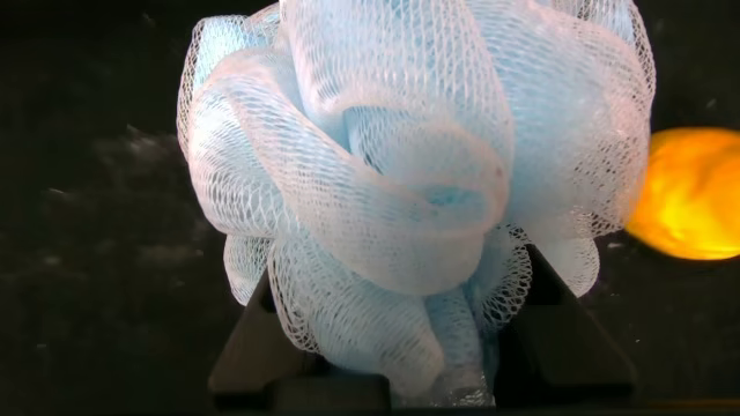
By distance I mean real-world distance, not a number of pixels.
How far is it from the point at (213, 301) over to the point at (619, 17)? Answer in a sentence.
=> A straight line from the point at (213, 301) to the point at (619, 17) would be 19.2 centimetres long.
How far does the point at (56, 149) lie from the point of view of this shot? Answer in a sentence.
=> From the lens, the point at (56, 149) is about 17.1 centimetres away.
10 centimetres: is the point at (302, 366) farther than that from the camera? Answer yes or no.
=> No
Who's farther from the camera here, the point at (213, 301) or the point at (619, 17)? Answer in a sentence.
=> Between the point at (213, 301) and the point at (619, 17), the greater distance from the camera belongs to the point at (213, 301).
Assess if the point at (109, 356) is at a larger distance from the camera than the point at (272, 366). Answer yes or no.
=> Yes
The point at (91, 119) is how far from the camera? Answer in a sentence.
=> The point at (91, 119) is at a depth of 17.3 centimetres.
